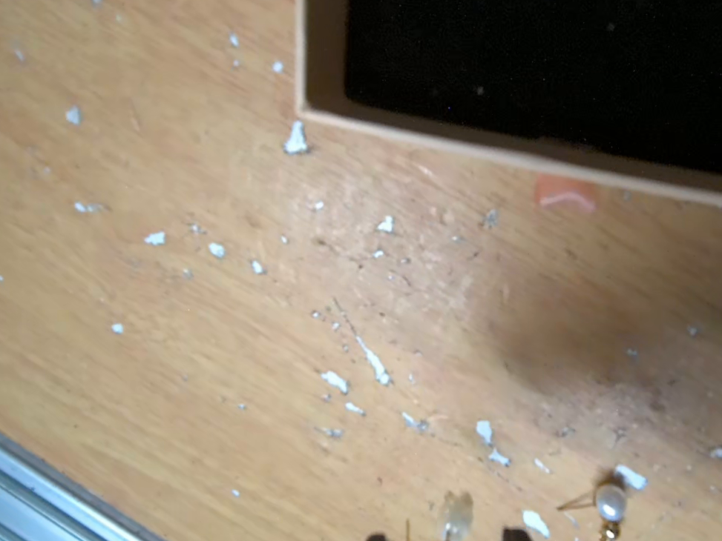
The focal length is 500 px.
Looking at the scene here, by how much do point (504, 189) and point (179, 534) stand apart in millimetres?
167

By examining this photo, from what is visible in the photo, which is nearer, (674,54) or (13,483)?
(674,54)

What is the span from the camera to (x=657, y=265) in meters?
0.098

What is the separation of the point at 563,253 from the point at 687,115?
3.7 centimetres

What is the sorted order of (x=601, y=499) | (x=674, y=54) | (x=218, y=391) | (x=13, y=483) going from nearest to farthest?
(x=674, y=54)
(x=601, y=499)
(x=218, y=391)
(x=13, y=483)

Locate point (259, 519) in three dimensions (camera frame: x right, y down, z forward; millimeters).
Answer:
(-33, 78, 172)

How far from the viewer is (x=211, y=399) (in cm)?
16.1

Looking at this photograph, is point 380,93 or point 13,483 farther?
point 13,483

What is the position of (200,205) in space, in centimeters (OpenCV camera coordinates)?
(-4.1, -1.6, 13.9)

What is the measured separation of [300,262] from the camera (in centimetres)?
13.3

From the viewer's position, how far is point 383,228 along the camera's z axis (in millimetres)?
121

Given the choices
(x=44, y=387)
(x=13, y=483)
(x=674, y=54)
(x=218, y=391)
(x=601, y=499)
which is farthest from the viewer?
(x=13, y=483)

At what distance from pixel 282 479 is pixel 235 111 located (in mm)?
104

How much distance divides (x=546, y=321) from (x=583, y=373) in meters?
0.015

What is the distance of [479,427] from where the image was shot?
12.8 cm

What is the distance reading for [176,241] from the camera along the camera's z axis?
14.6 centimetres

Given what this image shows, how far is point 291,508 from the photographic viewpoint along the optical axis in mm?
164

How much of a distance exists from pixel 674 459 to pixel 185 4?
0.499 feet

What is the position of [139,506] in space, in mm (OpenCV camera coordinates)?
(-79, 80, 193)

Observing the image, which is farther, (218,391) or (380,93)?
(218,391)

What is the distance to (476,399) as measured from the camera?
0.126 metres

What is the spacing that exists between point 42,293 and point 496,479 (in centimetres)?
15.0

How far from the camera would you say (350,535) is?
0.159 meters
